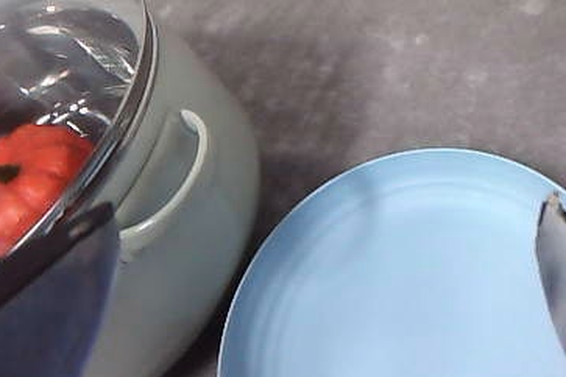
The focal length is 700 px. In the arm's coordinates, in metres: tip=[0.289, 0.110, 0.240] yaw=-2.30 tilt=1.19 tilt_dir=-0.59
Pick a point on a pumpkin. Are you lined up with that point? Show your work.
Pumpkin: at (19, 181)
Where the gripper would land if lowered straight down: below the picture
Offset right in the picture ≈ -0.216 m
Offset up in the picture ≈ 0.155 m
Picture right, in the arm's axes = (cos(yaw), sin(yaw)) = (cos(-2.30), sin(-2.30)) = (-0.666, -0.746)
Picture up, in the arm's axes = (-sin(yaw), cos(yaw)) = (0.746, -0.666)
Move = offset right × picture right + offset up × picture up = -0.216 × (-0.666, -0.746) + 0.155 × (0.746, -0.666) = (0.259, 0.058) m
Goal = tip + move = (0.289, 0.110) + (0.259, 0.058) = (0.548, 0.168) m
Length of the move = √(0.259² + 0.058²) = 0.265 m
Lined up (within 0.02 m)? 0.265 ≥ 0.02, so no
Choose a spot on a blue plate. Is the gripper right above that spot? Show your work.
Blue plate: at (426, 288)
Where the gripper would land if lowered straight down: below the picture
Offset right in the picture ≈ -0.023 m
Offset up in the picture ≈ 0.107 m
Picture right, in the arm's axes = (cos(yaw), sin(yaw)) = (cos(-2.30), sin(-2.30)) = (-0.666, -0.746)
Picture up, in the arm's axes = (-sin(yaw), cos(yaw)) = (0.746, -0.666)
Move = offset right × picture right + offset up × picture up = -0.023 × (-0.666, -0.746) + 0.107 × (0.746, -0.666) = (0.095, -0.054) m
Goal = tip + move = (0.289, 0.110) + (0.095, -0.054) = (0.384, 0.056) m
Length of the move = √(0.095² + (-0.054)²) = 0.109 m
Lined up (within 0.02 m)? 0.109 ≥ 0.02, so no
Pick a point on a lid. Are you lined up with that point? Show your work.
Lid: at (52, 56)
Where the gripper would land if lowered straight down: below the picture
Offset right in the picture ≈ -0.235 m
Offset up in the picture ≈ 0.265 m
Picture right, in the arm's axes = (cos(yaw), sin(yaw)) = (cos(-2.30), sin(-2.30)) = (-0.666, -0.746)
Picture up, in the arm's axes = (-sin(yaw), cos(yaw)) = (0.746, -0.666)
Move = offset right × picture right + offset up × picture up = -0.235 × (-0.666, -0.746) + 0.265 × (0.746, -0.666) = (0.354, -0.001) m
Goal = tip + move = (0.289, 0.110) + (0.354, -0.001) = (0.643, 0.109) m
Length of the move = √(0.354² + (-0.001)²) = 0.354 m
Lined up (within 0.02 m)? 0.354 ≥ 0.02, so no
